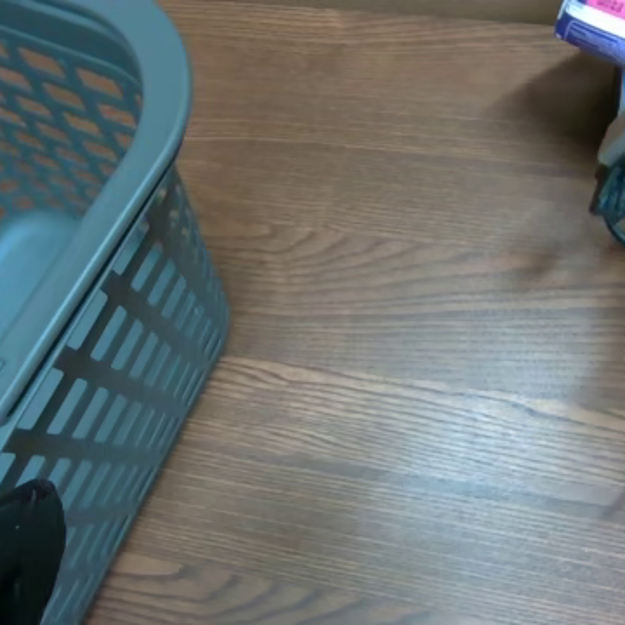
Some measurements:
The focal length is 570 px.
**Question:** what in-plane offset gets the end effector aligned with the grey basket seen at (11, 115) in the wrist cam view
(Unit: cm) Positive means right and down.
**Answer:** (-21.2, -2.9)

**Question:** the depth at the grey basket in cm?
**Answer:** 35.3

